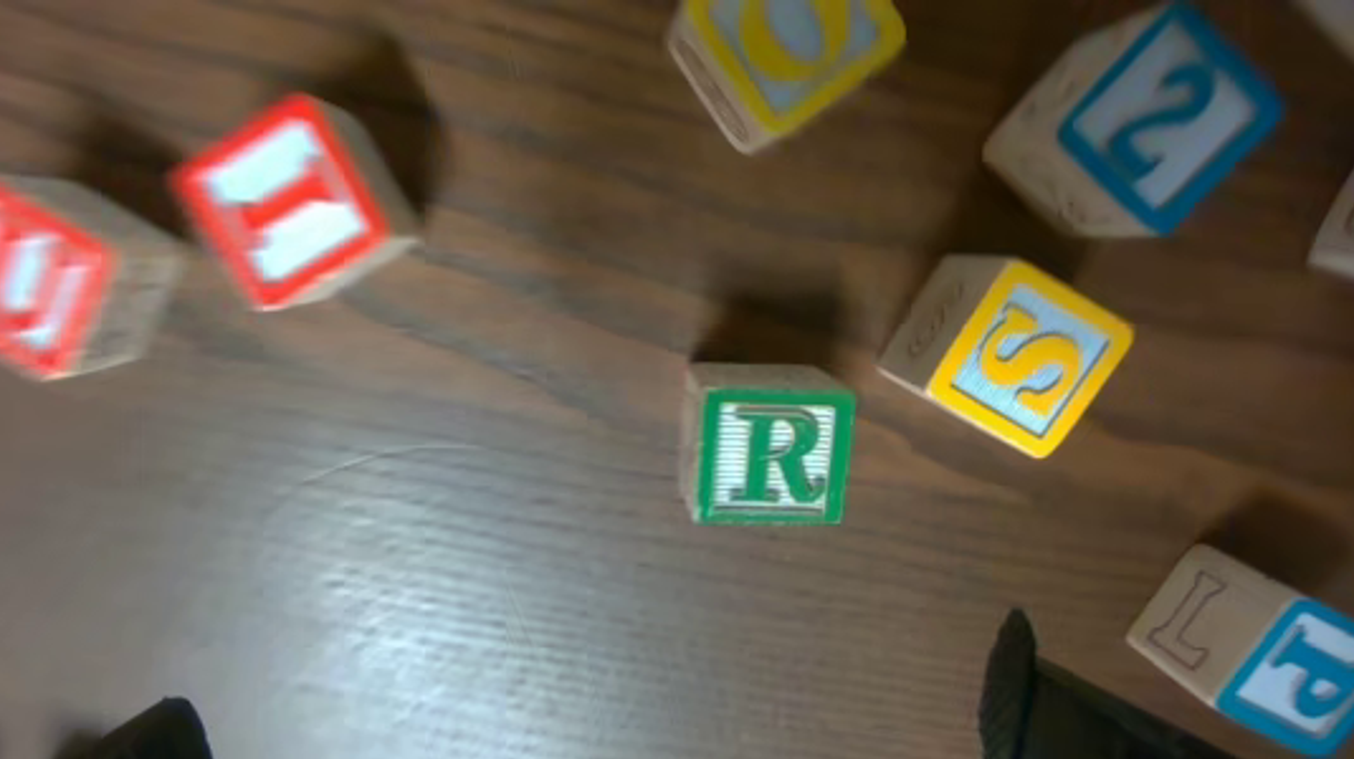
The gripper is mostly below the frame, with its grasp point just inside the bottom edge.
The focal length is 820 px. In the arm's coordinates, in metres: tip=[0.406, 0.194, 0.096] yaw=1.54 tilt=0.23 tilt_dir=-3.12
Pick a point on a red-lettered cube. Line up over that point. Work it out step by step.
Red-lettered cube: pixel (56, 269)
Going straight down, the gripper lands at: (586, 509)
Gap right in the image: about -0.101 m
Gap up in the image: about 0.056 m
Image right, in the arm's axes = (cos(yaw), sin(yaw)) = (cos(1.54), sin(1.54)) = (0.031, 1.000)
Image up, in the arm's axes = (-sin(yaw), cos(yaw)) = (-1.000, 0.031)
Move = gap right * image right + gap up * image up = -0.101 * (0.031, 1.000) + 0.056 * (-1.000, 0.031) = (-0.059, -0.099) m
Target = tip + move = (0.406, 0.194) + (-0.059, -0.099) = (0.347, 0.095) m
Length of the move = sqrt((-0.059)^2 + (-0.099)^2) = 0.115 m
Lined up before the move (within 0.02 m)? 0.115 >= 0.02, so no
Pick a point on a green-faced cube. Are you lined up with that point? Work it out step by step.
Green-faced cube: pixel (770, 416)
Going straight down, the gripper lands at: (586, 509)
Gap right in the image: about 0.036 m
Gap up in the image: about 0.028 m
Image right, in the arm's axes = (cos(yaw), sin(yaw)) = (cos(1.54), sin(1.54)) = (0.031, 1.000)
Image up, in the arm's axes = (-sin(yaw), cos(yaw)) = (-1.000, 0.031)
Move = gap right * image right + gap up * image up = 0.036 * (0.031, 1.000) + 0.028 * (-1.000, 0.031) = (-0.027, 0.037) m
Target = tip + move = (0.406, 0.194) + (-0.027, 0.037) = (0.379, 0.231) m
Length of the move = sqrt((-0.027)^2 + 0.037^2) = 0.046 m
Lined up (within 0.02 m)? 0.046 >= 0.02, so no
